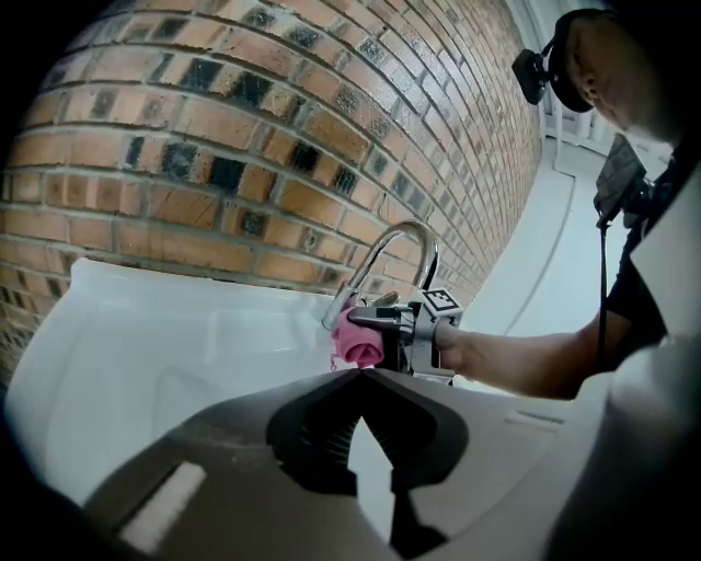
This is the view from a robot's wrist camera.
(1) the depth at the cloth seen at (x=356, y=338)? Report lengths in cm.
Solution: 24.8 centimeters
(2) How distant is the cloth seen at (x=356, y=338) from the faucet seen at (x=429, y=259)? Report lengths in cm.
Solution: 15.6 centimeters
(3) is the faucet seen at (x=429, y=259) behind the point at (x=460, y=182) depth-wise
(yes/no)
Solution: no
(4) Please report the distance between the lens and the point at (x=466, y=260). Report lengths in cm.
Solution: 71.1 centimeters
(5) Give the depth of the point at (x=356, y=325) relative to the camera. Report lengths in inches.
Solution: 10.5 inches
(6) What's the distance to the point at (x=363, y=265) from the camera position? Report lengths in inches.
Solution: 11.7 inches
